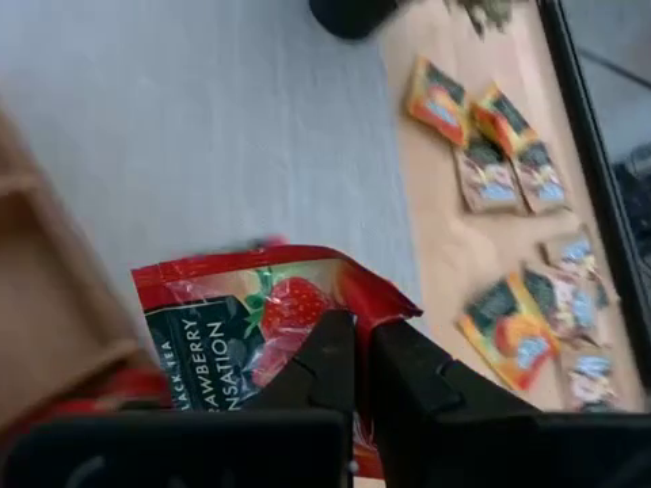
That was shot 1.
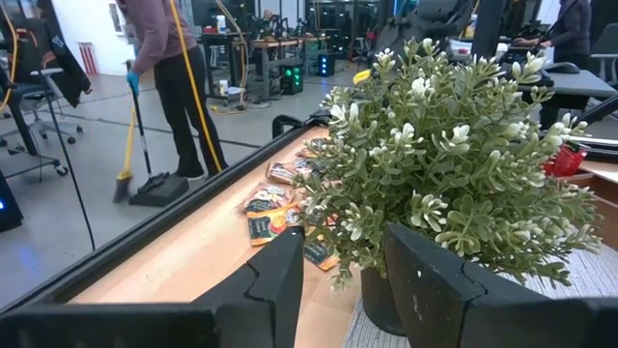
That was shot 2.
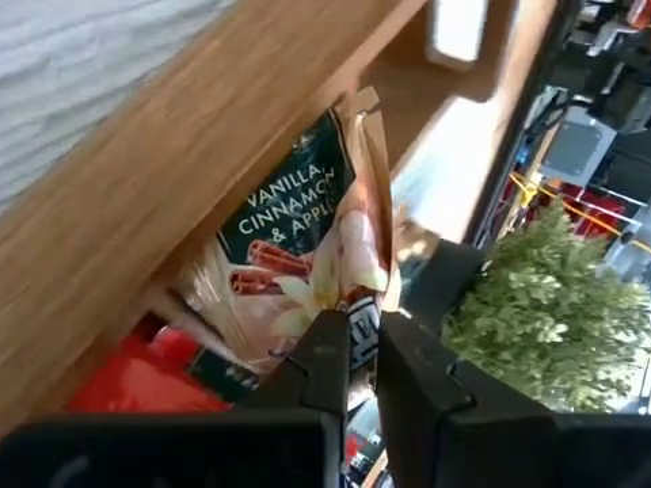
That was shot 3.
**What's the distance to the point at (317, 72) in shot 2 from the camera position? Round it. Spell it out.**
Five hundred eleven centimetres.

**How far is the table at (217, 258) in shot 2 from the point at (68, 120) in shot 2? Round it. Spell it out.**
Four hundred twenty-nine centimetres.

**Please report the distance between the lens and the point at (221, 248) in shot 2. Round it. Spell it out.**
Thirty-seven centimetres.

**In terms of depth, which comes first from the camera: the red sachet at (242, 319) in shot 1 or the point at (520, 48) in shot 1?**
The red sachet at (242, 319) in shot 1.

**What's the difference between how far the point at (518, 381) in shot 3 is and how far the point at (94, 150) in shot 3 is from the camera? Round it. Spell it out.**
Eighteen centimetres.

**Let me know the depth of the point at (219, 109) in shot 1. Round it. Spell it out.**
Twenty-seven centimetres.

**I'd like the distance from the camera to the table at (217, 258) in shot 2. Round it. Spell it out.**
Thirty-six centimetres.

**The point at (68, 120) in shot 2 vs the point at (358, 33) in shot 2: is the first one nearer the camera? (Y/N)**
Y.

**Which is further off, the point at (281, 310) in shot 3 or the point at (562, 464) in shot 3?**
The point at (281, 310) in shot 3.

